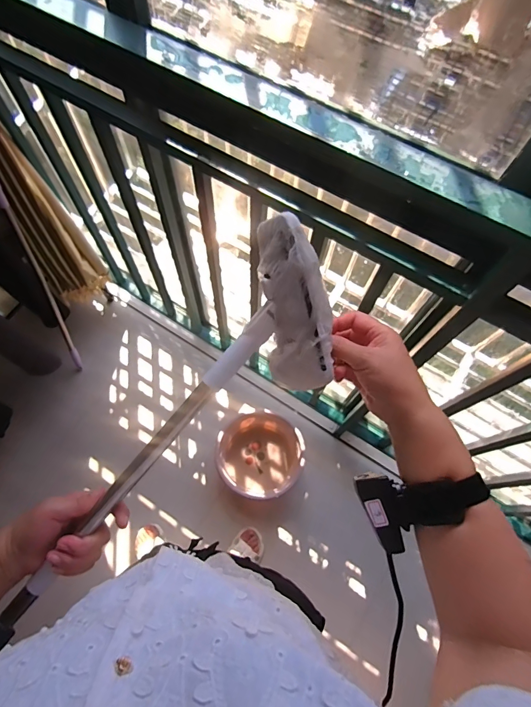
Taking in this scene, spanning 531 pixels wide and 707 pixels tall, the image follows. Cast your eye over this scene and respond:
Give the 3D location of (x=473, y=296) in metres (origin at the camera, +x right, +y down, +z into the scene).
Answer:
(0.304, -0.082, 0.570)

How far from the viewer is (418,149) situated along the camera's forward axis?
1.592 feet

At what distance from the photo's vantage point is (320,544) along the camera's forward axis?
1235 millimetres

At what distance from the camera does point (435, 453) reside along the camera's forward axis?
12.89 inches

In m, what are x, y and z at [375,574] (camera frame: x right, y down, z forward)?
(0.346, 0.701, 1.156)

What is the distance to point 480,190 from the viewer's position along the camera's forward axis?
45.8 cm

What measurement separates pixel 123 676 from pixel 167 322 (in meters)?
1.734

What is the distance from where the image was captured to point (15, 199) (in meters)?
1.105

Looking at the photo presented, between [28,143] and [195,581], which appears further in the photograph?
[28,143]

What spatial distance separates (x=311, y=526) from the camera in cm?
126.0

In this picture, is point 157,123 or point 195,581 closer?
point 195,581

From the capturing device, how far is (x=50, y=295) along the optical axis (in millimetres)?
1343

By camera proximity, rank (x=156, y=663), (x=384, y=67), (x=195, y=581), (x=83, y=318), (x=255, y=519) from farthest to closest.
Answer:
(x=83, y=318) → (x=255, y=519) → (x=384, y=67) → (x=195, y=581) → (x=156, y=663)

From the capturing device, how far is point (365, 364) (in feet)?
1.198

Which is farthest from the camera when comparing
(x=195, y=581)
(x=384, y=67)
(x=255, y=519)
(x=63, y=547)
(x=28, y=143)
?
(x=255, y=519)

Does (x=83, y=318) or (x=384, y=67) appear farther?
(x=83, y=318)

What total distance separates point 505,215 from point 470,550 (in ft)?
1.175

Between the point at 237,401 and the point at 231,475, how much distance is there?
27.4 cm

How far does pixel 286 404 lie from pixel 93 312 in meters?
0.833

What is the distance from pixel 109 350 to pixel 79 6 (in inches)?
42.93

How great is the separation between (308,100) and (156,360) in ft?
3.763

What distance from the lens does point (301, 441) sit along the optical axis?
128.9cm

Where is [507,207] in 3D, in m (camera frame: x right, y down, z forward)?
(0.273, -0.164, 0.446)
